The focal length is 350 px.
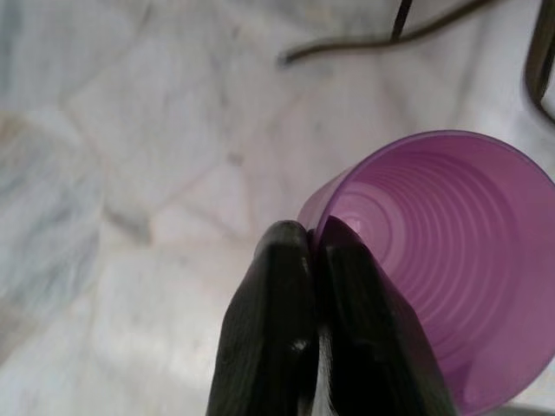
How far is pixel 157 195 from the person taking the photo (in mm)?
722

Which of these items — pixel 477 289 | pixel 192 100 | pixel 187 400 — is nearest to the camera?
pixel 477 289

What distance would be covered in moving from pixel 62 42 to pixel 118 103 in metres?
0.214

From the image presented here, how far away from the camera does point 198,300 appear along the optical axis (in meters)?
0.682

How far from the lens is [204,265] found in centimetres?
69.1

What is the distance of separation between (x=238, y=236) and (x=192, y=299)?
0.152 meters

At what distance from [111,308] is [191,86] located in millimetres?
496

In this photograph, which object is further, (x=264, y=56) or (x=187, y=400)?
(x=264, y=56)

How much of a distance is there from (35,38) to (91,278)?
1.955 ft

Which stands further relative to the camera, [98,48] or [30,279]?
[98,48]

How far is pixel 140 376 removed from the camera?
664 mm

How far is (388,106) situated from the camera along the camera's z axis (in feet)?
2.528

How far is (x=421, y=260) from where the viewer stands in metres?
0.155

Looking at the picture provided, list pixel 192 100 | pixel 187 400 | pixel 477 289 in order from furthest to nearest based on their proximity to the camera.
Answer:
1. pixel 192 100
2. pixel 187 400
3. pixel 477 289

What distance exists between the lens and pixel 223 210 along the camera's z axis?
705mm

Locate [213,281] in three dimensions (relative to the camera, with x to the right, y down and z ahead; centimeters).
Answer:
(-13.2, 14.4, 68.6)

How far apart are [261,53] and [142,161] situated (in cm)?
35.5

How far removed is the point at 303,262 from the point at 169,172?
70.9cm

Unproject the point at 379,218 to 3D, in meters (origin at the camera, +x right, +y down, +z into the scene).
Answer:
(0.044, 0.005, 0.160)

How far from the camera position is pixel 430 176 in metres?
0.129

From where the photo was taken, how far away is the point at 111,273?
69.4 centimetres

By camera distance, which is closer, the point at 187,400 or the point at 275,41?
the point at 187,400

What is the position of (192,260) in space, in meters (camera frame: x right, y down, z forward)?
(-0.177, 0.105, 0.695)
